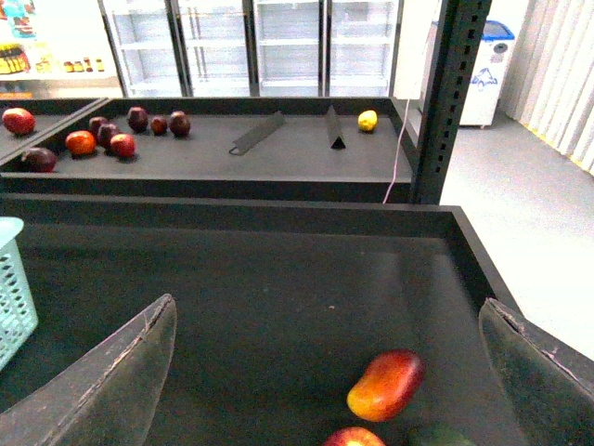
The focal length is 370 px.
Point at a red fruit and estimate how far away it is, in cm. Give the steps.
Position in the image: (393, 376)
Endpoints: (363, 418), (412, 351)
Size in the image = √((412 - 363)² + (418 - 351)²) = 83 px
Actual size ≈ 11.3 cm
Distance from the camera = focal length × actual size / size in the image = 370 × 11.3 / 83 = 50.4 cm
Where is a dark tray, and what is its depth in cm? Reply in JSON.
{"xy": [291, 293], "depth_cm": 67.0}
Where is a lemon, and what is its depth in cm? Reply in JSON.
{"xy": [368, 118], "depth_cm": 130.9}
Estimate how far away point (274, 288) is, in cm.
68.1
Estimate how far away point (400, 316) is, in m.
0.622
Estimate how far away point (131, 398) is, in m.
0.077
